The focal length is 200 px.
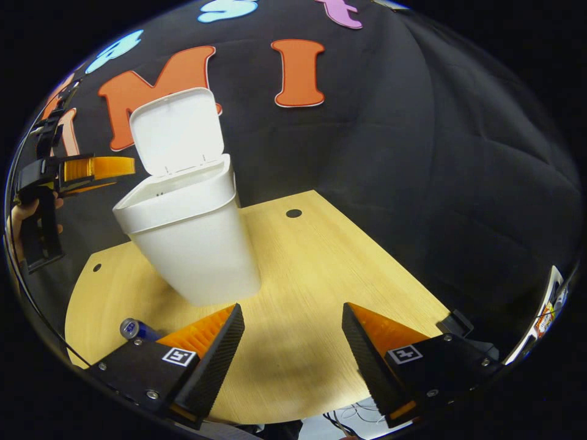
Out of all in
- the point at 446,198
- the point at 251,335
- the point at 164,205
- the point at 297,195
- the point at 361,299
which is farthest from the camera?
the point at 297,195

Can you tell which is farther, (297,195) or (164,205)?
(297,195)

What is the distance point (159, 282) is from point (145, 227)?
0.296 meters

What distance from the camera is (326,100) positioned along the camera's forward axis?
1.601ft

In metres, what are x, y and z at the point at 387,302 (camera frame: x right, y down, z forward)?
(0.180, 0.177, 0.313)

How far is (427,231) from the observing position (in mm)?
631

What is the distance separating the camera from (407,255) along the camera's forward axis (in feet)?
2.441

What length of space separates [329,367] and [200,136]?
1.720 feet

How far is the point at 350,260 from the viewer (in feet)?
1.414

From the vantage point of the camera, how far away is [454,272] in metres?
0.565

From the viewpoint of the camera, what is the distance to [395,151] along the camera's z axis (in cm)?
56.3

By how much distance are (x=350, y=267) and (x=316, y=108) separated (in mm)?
511

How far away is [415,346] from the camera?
6.2cm

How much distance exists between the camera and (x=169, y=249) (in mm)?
250

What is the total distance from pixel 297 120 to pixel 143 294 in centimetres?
70.4

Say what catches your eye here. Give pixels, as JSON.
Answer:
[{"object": "pop can", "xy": [136, 329]}]

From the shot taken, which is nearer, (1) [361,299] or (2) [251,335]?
(2) [251,335]

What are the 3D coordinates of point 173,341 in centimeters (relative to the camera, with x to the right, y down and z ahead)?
(-6.8, 7.8, 7.5)
